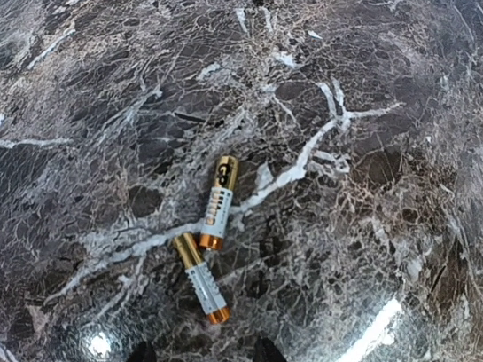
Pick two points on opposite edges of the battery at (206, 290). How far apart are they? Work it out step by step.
Real size ~ 4.3 cm
Opposite edges: (179, 236), (222, 322)
Apparent size = sqrt((222 - 179)**2 + (322 - 236)**2) = 96 px
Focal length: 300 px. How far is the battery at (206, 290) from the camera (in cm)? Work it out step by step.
Distance = focal length * real size / apparent size = 300 * 4.3 / 96 = 13.4 cm
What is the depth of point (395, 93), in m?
0.153
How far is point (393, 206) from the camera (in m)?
0.138
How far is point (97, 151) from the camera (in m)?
0.155
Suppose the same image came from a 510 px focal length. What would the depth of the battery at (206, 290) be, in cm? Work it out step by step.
Distance = focal length * real size / apparent size = 510 * 4.3 / 96 = 22.8 cm
